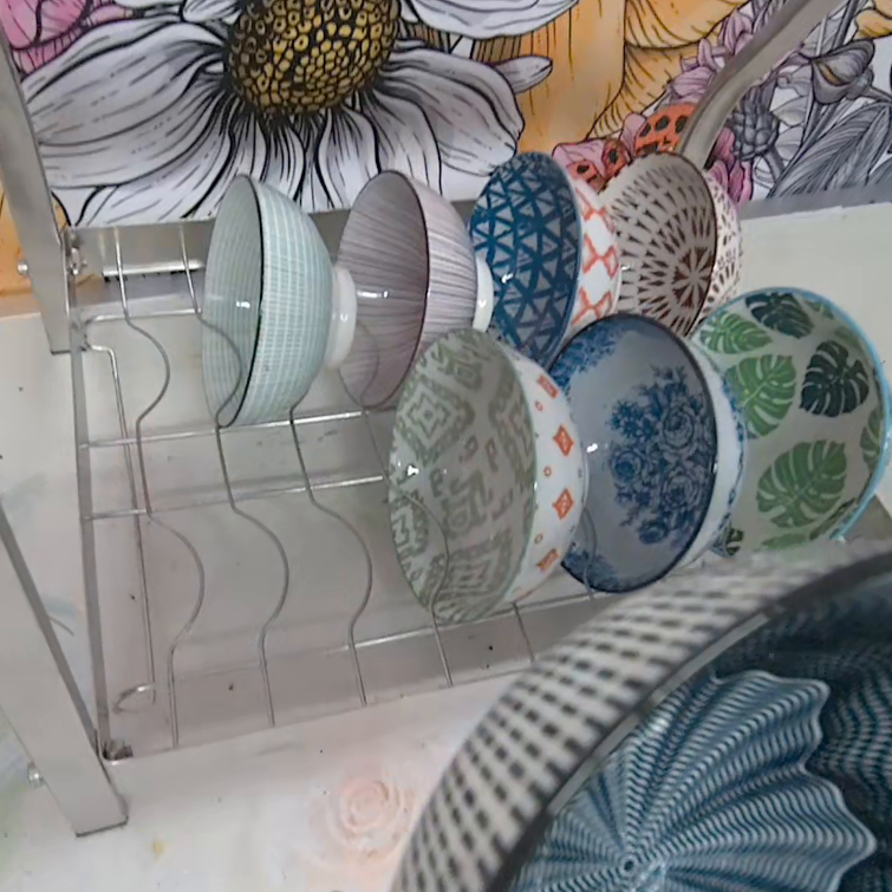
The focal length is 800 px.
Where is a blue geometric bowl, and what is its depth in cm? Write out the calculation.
Position in the image: (533, 254)
Endpoints: (525, 154), (566, 335)
Apparent size = sqrt((566 - 525)^2 + (335 - 154)^2) = 186 px
Actual size: about 9.9 cm
Depth = focal length * actual size / apparent size = 800 * 9.9 / 186 = 42.6 cm
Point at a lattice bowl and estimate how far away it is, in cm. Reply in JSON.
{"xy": [672, 247], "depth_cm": 43.4}
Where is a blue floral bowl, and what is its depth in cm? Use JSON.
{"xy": [640, 451], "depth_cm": 40.2}
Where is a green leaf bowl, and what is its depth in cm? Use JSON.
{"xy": [801, 420], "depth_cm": 40.3}
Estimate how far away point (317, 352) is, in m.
0.369
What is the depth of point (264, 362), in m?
0.350
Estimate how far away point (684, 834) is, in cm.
12.3
